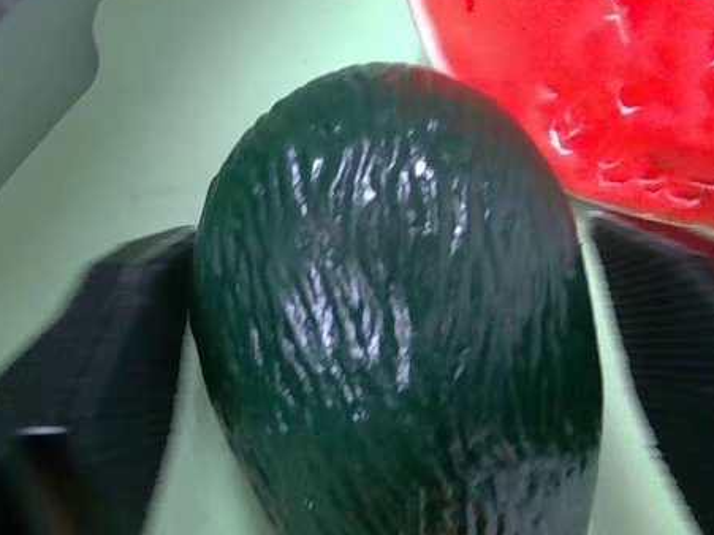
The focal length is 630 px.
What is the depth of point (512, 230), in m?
0.074
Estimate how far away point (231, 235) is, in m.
0.078
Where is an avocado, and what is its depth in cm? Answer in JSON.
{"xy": [393, 322], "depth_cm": 6.9}
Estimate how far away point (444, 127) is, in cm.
7.9
